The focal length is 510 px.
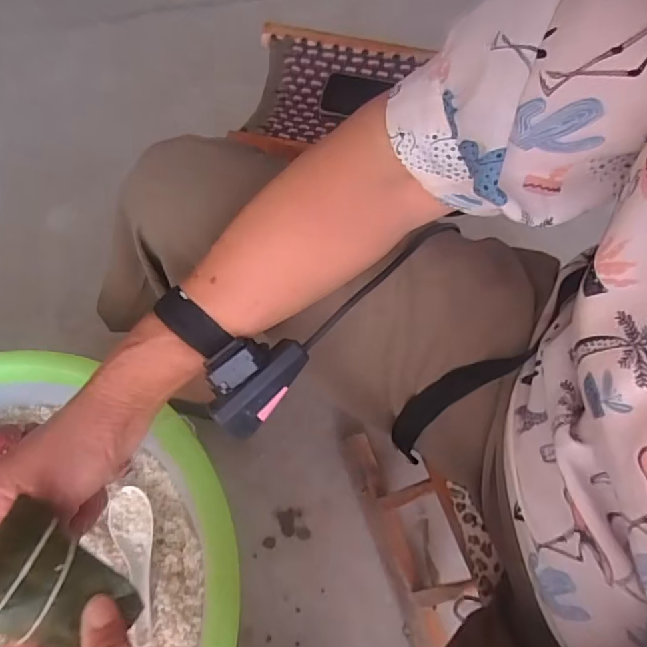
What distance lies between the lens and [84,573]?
0.256 metres

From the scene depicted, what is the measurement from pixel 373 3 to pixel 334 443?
1.365m

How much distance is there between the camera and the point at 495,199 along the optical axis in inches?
10.01

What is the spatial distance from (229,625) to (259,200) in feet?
0.941

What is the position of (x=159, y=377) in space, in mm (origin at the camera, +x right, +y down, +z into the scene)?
(-101, 32, 304)

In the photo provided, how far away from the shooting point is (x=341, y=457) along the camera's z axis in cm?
79.3

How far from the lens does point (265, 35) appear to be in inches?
28.34

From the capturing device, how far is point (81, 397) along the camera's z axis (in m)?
0.292

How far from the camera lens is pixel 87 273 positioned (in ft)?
3.444

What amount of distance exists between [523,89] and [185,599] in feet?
1.326

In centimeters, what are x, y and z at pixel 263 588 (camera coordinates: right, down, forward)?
(-8.7, 36.1, 70.9)

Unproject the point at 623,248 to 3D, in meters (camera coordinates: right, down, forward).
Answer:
(0.129, -0.034, 0.236)

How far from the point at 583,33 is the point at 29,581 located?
345 millimetres

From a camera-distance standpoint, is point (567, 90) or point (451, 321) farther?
point (451, 321)

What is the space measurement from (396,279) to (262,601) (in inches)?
21.25

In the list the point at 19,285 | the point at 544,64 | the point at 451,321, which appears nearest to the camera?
the point at 544,64

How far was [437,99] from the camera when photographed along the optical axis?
0.266 metres

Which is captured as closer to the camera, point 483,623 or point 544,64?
point 544,64

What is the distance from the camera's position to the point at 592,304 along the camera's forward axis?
0.848 ft

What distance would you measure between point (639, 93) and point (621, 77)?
10 mm

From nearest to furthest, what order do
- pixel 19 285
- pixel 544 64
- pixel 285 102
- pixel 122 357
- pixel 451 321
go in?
pixel 544 64 → pixel 122 357 → pixel 451 321 → pixel 285 102 → pixel 19 285

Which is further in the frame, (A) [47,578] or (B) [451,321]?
(B) [451,321]

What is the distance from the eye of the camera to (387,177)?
294mm
